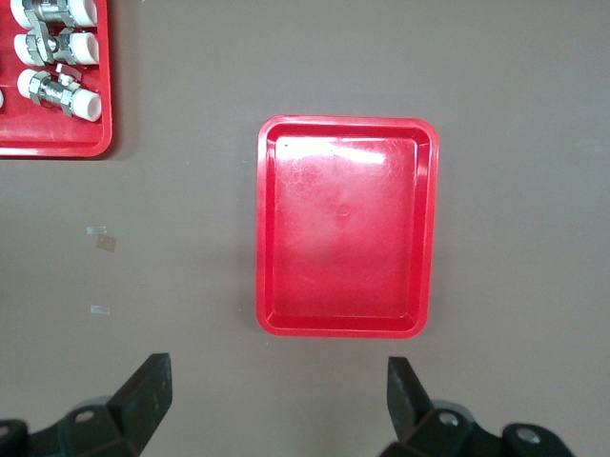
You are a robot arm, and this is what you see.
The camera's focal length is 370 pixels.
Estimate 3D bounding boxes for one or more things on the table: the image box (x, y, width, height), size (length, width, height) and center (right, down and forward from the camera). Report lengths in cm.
red plastic tray: [256, 116, 182, 222]; [32.9, 26.2, 3.4]; [6.2, 0.2, 56.1] cm

